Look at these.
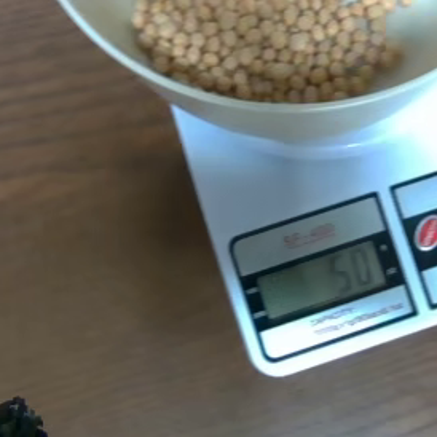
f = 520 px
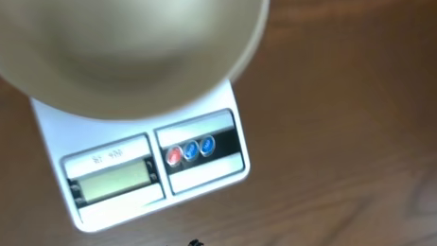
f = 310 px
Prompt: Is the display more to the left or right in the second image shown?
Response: Left.

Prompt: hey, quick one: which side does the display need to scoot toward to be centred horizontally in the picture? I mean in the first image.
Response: Left.

